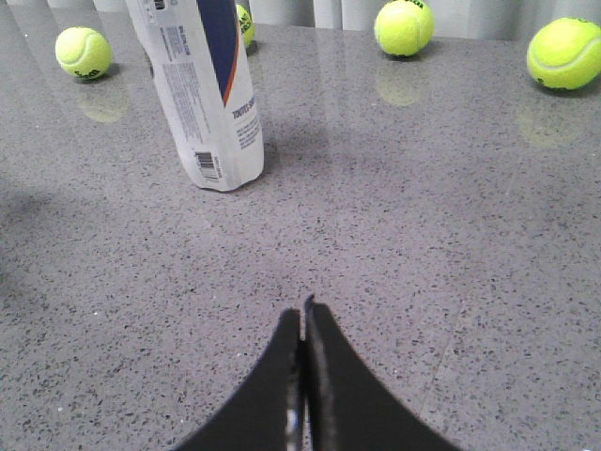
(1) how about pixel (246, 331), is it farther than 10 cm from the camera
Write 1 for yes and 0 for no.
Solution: 1
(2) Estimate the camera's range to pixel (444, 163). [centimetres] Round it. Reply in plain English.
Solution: The estimated depth of pixel (444, 163) from the camera is 39 cm.
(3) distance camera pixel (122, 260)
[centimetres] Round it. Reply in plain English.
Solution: Pixel (122, 260) sits 35 cm from the camera.
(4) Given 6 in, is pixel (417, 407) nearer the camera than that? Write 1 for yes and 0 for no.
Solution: 0
